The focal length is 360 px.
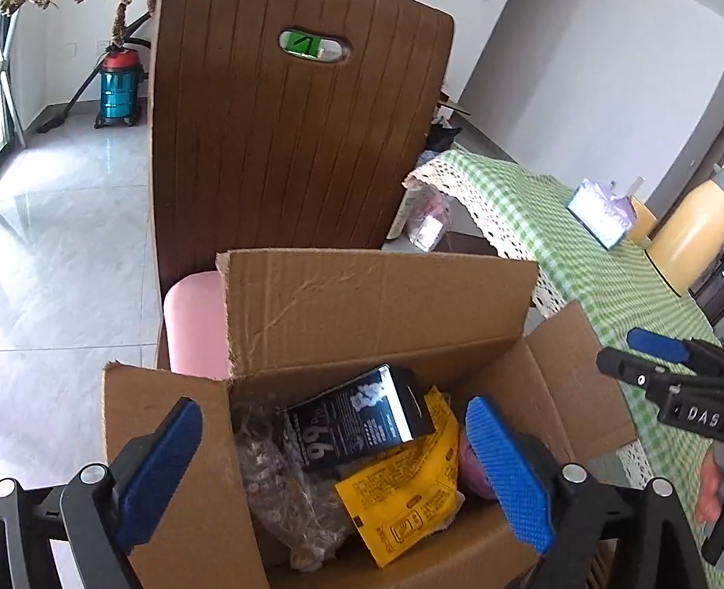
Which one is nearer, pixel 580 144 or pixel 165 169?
pixel 165 169

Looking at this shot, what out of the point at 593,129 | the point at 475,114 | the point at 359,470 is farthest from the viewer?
the point at 475,114

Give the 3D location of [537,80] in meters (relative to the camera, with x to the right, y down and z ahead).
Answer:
(1.810, -2.140, 2.810)

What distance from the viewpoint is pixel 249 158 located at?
40.5 centimetres

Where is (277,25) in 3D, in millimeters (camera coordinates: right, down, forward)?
(-90, -311, 318)

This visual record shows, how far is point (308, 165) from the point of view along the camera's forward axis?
1.488ft

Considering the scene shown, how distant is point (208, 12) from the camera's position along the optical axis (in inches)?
10.54

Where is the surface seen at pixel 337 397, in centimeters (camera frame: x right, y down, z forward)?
(-1.9, 8.4, 28.2)

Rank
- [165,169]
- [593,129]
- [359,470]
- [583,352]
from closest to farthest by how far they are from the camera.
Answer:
[359,470] < [583,352] < [165,169] < [593,129]

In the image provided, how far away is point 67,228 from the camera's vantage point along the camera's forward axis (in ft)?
3.226

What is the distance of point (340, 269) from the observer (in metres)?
0.236

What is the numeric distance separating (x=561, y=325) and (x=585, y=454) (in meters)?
0.130

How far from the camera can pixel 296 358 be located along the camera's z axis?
23.8 cm

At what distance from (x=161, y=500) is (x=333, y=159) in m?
0.458

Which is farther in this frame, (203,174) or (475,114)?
(475,114)

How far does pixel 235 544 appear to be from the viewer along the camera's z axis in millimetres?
148

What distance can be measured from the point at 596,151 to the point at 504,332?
123.61 inches

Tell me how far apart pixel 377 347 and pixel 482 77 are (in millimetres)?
4247

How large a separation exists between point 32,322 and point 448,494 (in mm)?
1153

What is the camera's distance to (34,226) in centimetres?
92.0

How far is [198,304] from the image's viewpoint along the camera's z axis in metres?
0.433

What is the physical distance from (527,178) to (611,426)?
0.383 m

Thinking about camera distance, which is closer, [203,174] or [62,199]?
[203,174]
